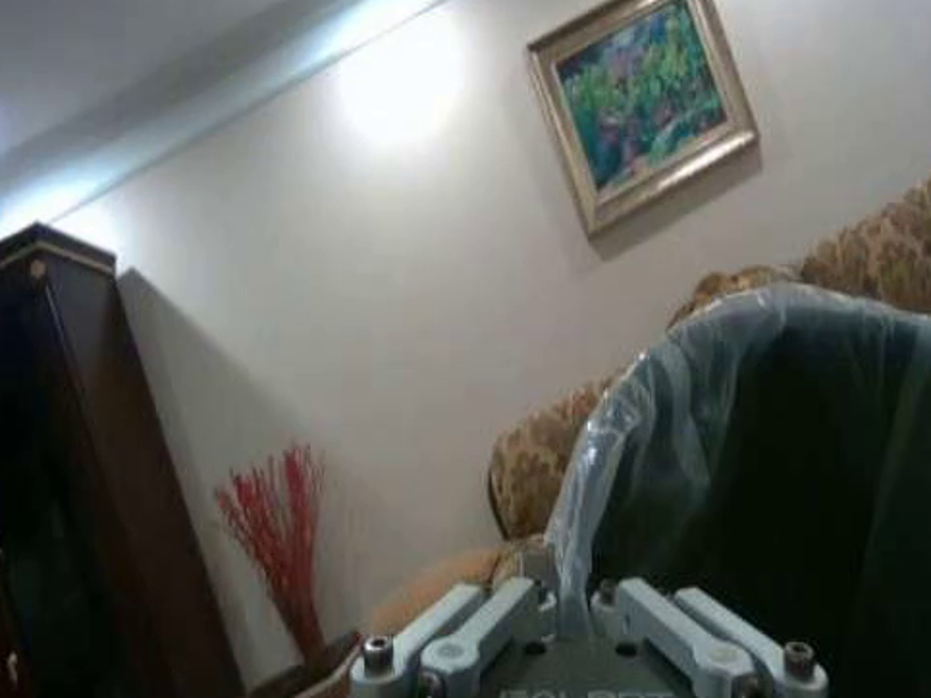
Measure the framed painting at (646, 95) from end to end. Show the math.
True span ≈ 78.8 cm
Endpoints: (552, 129), (732, 65)
Span in pixels = sqrt((732 - 552)^2 + (129 - 65)^2) = 191 px
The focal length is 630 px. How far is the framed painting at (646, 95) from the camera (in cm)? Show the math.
Depth = focal length * true span / span in pixels = 630 * 78.8 / 191 = 259.9 cm
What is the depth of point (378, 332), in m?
2.549
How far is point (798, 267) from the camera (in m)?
2.325
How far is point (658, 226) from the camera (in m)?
2.605
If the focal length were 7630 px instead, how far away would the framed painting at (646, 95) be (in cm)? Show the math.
Depth = focal length * true span / span in pixels = 7630 * 78.8 / 191 = 3147.9 cm
